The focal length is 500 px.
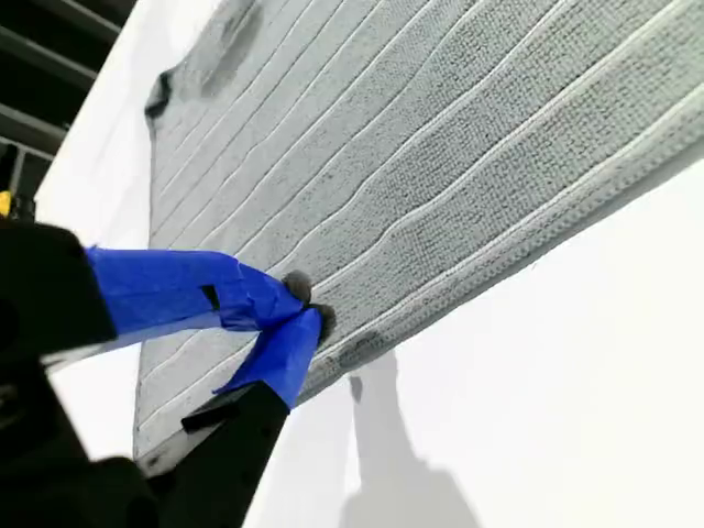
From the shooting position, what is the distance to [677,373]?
98 millimetres

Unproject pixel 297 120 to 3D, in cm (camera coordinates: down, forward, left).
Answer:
(-6.5, 22.6, 2.6)

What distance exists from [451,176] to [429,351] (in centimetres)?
5.3

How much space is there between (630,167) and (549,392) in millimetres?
55

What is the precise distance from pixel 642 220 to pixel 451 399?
0.064 metres

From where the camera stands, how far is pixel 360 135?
0.620ft

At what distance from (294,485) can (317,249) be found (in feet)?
0.277

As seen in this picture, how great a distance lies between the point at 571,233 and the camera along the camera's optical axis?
12.1 cm

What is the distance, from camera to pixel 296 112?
0.751ft

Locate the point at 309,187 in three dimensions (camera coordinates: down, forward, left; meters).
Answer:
(-0.031, 0.205, 0.019)

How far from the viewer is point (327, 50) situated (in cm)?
22.2

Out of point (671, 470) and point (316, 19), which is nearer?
point (671, 470)

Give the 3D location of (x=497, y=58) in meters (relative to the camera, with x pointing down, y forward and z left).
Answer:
(-0.061, 0.149, -0.043)

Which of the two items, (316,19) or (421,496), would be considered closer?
(421,496)

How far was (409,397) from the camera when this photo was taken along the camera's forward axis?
0.473 ft

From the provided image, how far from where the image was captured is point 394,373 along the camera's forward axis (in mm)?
150

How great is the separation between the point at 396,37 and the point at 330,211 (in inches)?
2.73

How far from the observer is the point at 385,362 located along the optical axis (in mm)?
154

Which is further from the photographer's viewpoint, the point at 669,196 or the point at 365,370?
the point at 365,370

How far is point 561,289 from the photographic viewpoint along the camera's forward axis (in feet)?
0.391

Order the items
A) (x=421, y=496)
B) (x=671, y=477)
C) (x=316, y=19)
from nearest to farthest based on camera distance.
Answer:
(x=671, y=477), (x=421, y=496), (x=316, y=19)

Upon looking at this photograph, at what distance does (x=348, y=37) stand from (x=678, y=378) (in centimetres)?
17.7

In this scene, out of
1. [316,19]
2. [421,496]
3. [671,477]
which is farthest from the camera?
[316,19]
